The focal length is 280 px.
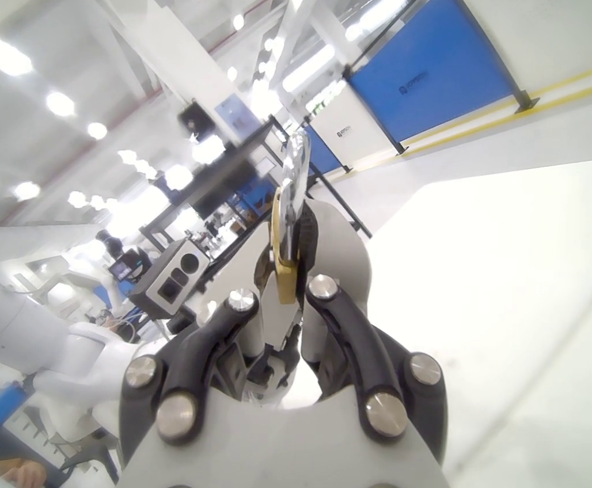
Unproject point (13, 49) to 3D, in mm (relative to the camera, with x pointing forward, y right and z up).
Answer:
(2376, -2839, 1942)

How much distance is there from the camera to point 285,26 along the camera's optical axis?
178.79 inches

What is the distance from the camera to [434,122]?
2.607 metres

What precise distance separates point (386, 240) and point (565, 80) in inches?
82.32

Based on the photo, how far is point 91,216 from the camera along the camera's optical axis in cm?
541.5

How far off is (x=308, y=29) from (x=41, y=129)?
466.7 centimetres

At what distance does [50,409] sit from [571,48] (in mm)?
3444

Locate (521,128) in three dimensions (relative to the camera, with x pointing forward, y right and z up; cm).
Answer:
(172.2, 149.0, 75.8)

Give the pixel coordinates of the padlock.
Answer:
(287,281)

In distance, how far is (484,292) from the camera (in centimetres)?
35.7

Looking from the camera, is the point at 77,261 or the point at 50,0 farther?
the point at 77,261

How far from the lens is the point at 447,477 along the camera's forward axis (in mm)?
240

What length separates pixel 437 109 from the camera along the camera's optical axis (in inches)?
96.68

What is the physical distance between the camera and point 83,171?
4620 mm

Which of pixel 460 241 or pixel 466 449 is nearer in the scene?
pixel 466 449

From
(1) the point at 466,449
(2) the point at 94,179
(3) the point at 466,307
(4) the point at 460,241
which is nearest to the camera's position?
(1) the point at 466,449

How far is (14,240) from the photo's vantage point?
4406 mm

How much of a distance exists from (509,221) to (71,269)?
6502mm
